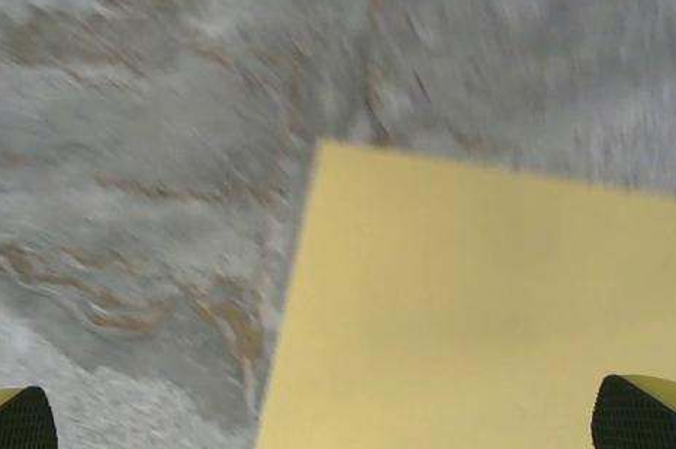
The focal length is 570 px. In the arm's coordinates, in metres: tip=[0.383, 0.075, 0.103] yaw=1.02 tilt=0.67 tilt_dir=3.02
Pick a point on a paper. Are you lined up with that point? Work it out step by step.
Paper: at (464, 306)
Spot straight below the gripper: (412, 348)
Offset right in the picture ~ 0.017 m
Offset up in the picture ~ 0.013 m
Picture right, in the arm's axes = (cos(yaw), sin(yaw)) = (cos(1.02), sin(1.02)) = (0.523, 0.852)
Picture up, in the arm's axes = (-sin(yaw), cos(yaw)) = (-0.852, 0.523)
Move = offset right * picture right + offset up * picture up = 0.017 * (0.523, 0.852) + 0.013 * (-0.852, 0.523) = (-0.002, 0.021) m
Target = tip + move = (0.383, 0.075) + (-0.002, 0.021) = (0.381, 0.096) m
Length of the move = sqrt((-0.002)**2 + 0.021**2) = 0.021 m
Lined up (within 0.02 m)? 0.021 >= 0.02, so no
